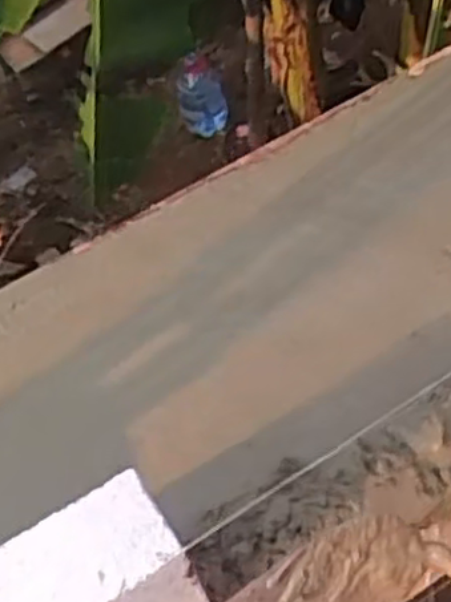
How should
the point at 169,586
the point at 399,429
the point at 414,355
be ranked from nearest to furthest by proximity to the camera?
1. the point at 169,586
2. the point at 399,429
3. the point at 414,355

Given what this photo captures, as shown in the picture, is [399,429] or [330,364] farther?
[330,364]

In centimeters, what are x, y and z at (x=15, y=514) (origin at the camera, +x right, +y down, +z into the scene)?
(-24.6, 25.3, 106.8)

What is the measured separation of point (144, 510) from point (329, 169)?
2.163 ft

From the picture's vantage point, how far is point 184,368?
1.115 meters

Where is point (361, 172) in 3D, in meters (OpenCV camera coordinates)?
(0.196, -0.185, 1.259)

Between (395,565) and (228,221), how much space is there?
2.598 feet

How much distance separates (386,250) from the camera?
3.881 ft

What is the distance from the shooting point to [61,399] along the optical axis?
1.107m

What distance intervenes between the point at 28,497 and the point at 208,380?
254 millimetres

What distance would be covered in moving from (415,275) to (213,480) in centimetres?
37.7

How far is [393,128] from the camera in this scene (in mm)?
1329

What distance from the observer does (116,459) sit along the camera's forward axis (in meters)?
1.084

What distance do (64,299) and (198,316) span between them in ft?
0.691

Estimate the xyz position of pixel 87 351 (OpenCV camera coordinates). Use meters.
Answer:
(-0.172, 0.064, 1.128)

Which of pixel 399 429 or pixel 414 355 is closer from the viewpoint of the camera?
pixel 399 429

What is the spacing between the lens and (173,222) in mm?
1277

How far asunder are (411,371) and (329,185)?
0.312 metres

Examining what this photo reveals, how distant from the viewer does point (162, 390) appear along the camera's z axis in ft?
3.639

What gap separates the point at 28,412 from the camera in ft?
3.628

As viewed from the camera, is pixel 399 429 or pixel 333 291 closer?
pixel 399 429

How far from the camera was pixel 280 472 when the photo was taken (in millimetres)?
1005

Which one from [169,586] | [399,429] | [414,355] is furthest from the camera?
[414,355]
